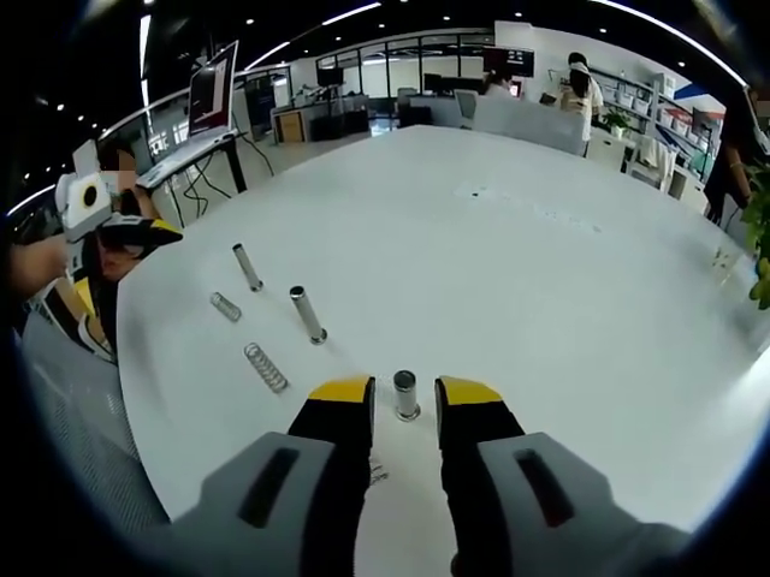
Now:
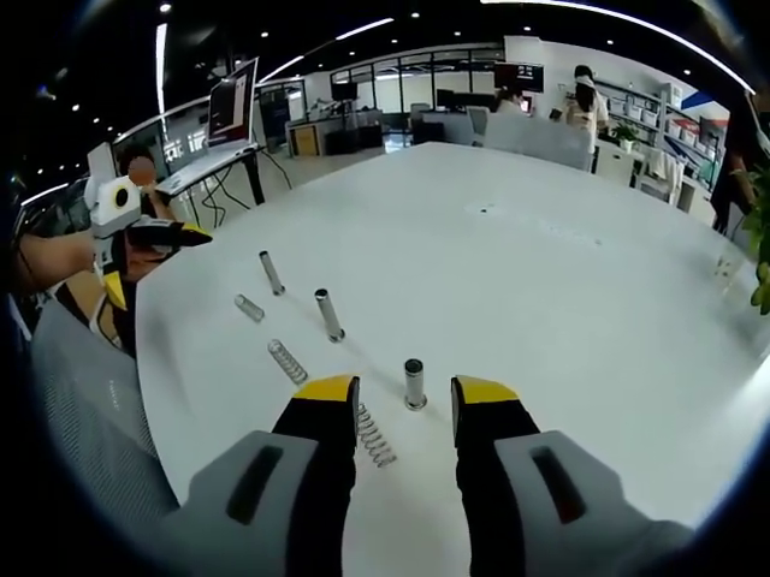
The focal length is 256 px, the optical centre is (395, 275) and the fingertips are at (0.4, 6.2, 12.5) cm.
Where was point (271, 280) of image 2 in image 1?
[247, 275]
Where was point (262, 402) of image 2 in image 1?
[241, 412]
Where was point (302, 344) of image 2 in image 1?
[281, 347]
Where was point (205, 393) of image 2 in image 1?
[183, 403]
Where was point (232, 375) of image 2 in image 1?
[210, 383]
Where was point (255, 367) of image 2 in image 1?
[233, 373]
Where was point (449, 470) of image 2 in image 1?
[434, 472]
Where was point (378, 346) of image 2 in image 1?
[362, 347]
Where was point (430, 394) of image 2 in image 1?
[421, 402]
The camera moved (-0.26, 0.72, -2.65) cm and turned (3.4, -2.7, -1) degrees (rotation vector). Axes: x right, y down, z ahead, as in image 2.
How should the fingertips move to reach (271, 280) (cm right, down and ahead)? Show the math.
In image 1: (247, 275)
Lens distortion: too large to triangulate
Estimated depth ≈ 29.8 cm
Right of the camera ≈ -15.8 cm
Down from the camera ≈ 0.7 cm
Offset = (right, down, depth) - fingertips = (-15.8, 0.7, 29.8) - (0.4, 6.2, 12.5) = (-16.2, -5.5, 17.3) cm
Is that point where the fingertips would close? no
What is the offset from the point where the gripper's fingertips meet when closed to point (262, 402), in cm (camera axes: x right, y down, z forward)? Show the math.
In image 1: (241, 412)
Lens distortion: too large to triangulate
Estimated depth ≈ 18.4 cm
Right of the camera ≈ -11.7 cm
Down from the camera ≈ 11.2 cm
Offset = (right, down, depth) - fingertips = (-11.7, 11.2, 18.4) - (0.4, 6.2, 12.5) = (-12.1, 5.0, 5.9) cm
Is that point where the fingertips would close? no
